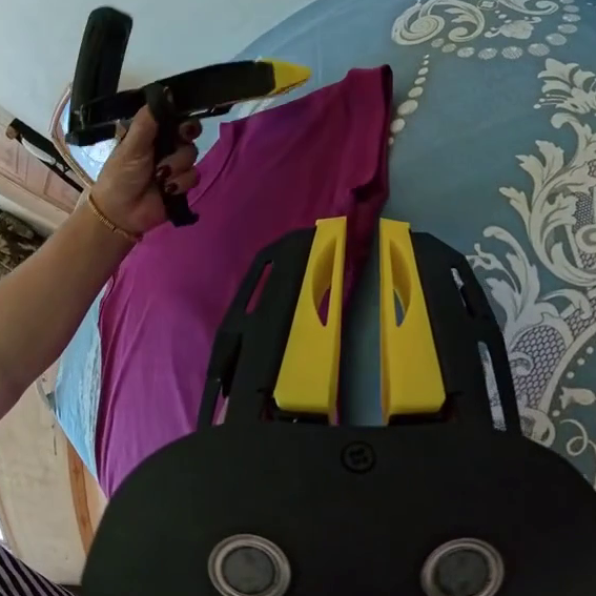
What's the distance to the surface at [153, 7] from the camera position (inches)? about 18.6 in
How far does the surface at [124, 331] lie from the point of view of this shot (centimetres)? about 50.2 cm
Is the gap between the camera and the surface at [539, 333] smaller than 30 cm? yes
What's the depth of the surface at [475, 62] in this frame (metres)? about 0.178 m
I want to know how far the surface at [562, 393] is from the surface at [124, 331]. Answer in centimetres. about 59.3 cm
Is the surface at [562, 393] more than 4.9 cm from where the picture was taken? yes
